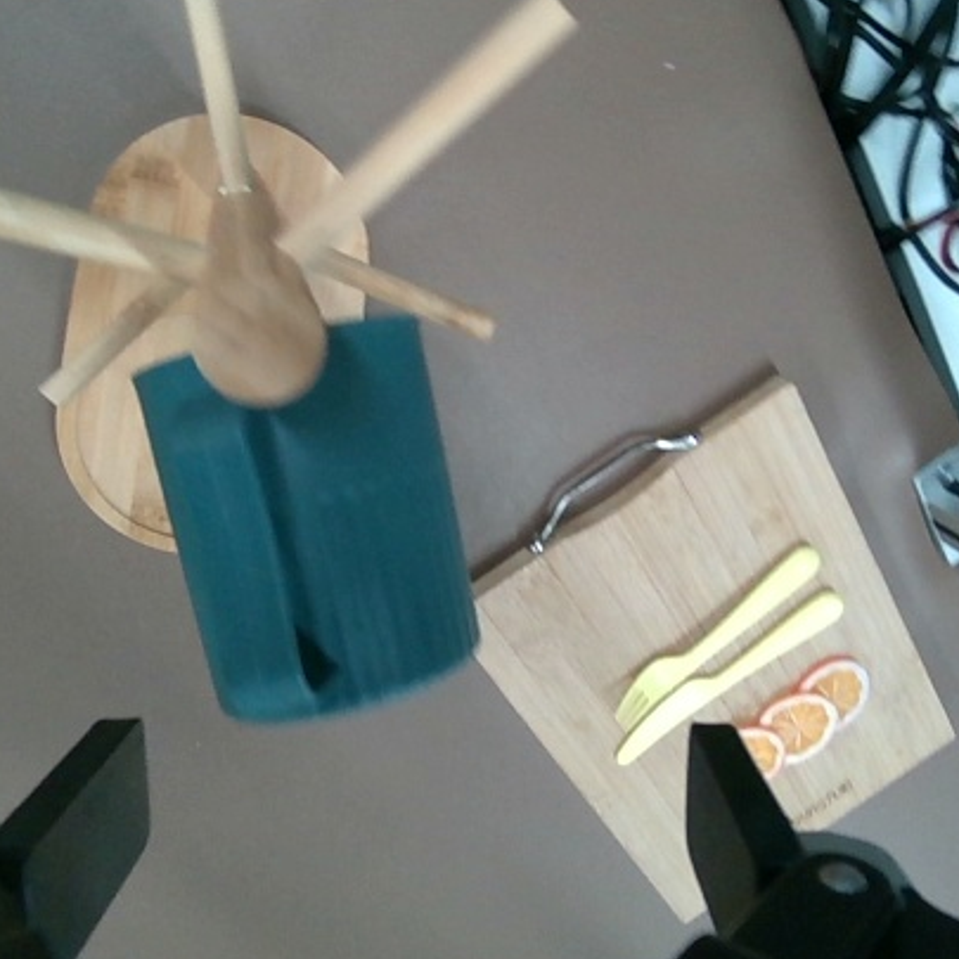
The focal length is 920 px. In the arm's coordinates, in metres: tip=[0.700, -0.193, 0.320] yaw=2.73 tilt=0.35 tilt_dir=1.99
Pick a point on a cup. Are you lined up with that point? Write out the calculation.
Cup: at (323, 526)
Where the gripper would land: (363, 607)
Error right in the picture ≈ -0.007 m
Error up in the picture ≈ 0.022 m
Picture right, in the arm's axes = (cos(yaw), sin(yaw)) = (cos(2.73), sin(2.73)) = (-0.916, 0.400)
Picture up, in the arm's axes = (-sin(yaw), cos(yaw)) = (-0.400, -0.916)
Move = error right × picture right + error up × picture up = -0.007 × (-0.916, 0.400) + 0.022 × (-0.400, -0.916) = (-0.002, -0.023) m
Target = tip + move = (0.700, -0.193) + (-0.002, -0.023) = (0.698, -0.216) m
Length of the move = √((-0.002)² + (-0.023)²) = 0.023 m
Lined up (within 0.02 m)? 0.023 ≥ 0.02, so no
